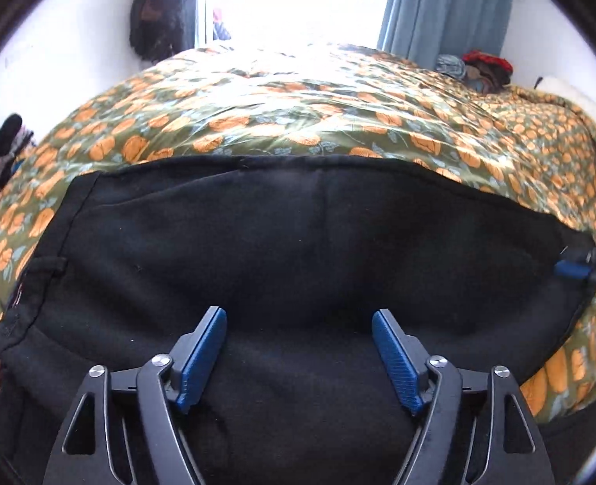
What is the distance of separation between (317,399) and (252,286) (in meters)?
0.067

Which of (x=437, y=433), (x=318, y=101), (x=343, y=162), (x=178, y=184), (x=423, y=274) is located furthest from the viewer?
(x=318, y=101)

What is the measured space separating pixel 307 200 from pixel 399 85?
621mm

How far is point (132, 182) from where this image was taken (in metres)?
0.167

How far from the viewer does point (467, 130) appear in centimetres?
41.4

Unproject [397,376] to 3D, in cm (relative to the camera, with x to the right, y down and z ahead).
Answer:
(3.8, 5.1, 7.6)

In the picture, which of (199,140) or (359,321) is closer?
(359,321)

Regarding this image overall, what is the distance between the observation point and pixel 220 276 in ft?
0.416

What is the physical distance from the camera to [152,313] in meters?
0.110

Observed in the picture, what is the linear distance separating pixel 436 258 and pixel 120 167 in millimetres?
302

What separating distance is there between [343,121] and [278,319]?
23.2 cm

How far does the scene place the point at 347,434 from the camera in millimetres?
77

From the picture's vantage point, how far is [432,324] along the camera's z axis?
0.409 ft

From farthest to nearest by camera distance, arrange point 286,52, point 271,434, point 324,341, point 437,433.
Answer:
1. point 286,52
2. point 324,341
3. point 271,434
4. point 437,433

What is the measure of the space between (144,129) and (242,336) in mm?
274

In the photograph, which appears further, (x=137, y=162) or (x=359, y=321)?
(x=137, y=162)

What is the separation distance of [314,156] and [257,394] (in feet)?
0.585

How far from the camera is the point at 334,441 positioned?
2.94 inches

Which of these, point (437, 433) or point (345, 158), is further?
point (345, 158)

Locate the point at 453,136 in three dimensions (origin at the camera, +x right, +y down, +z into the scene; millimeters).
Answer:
(247, -170, 299)

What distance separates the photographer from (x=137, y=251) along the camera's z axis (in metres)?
0.127

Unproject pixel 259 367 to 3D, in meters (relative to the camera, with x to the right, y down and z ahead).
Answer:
(-0.018, 0.058, 0.100)

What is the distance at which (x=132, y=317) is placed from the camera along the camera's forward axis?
107 millimetres
